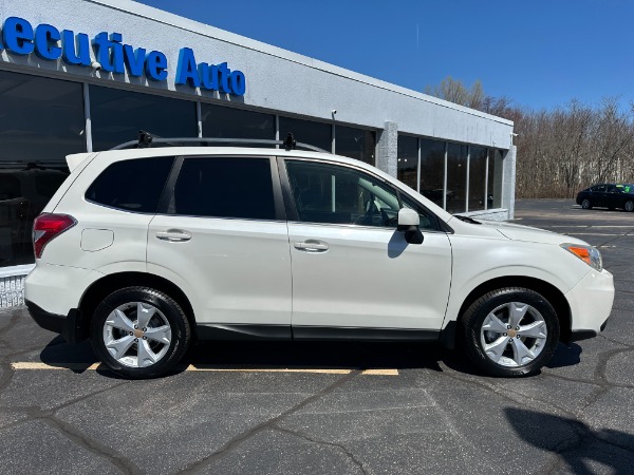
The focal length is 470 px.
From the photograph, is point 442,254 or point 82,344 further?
point 82,344

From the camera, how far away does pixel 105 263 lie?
3697mm

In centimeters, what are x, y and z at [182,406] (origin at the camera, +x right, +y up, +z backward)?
(-98, -123, -343)

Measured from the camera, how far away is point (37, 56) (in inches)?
236

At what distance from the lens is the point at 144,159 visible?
3885 millimetres

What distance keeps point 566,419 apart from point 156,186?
348 cm

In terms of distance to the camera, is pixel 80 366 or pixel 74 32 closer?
pixel 80 366

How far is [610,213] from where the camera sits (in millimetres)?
25578

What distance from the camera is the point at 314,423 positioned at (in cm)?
319

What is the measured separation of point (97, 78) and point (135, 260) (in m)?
4.20

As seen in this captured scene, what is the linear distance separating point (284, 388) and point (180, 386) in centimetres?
83

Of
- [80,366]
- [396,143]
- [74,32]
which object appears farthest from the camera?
[396,143]

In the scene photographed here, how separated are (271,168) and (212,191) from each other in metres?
0.50

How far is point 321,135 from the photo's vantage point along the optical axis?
36.2 ft

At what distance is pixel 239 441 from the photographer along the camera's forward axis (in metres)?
2.97

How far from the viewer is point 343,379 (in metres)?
3.91

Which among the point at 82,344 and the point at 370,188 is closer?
the point at 370,188

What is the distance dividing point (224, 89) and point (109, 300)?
5.53 m

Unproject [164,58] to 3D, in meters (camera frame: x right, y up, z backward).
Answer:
(-2.36, 2.77, -7.33)

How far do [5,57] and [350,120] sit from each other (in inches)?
286

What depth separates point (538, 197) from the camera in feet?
151

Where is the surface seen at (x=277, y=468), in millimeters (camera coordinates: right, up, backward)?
(-225, -1311, -2691)

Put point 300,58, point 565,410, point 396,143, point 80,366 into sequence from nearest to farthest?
point 565,410, point 80,366, point 300,58, point 396,143
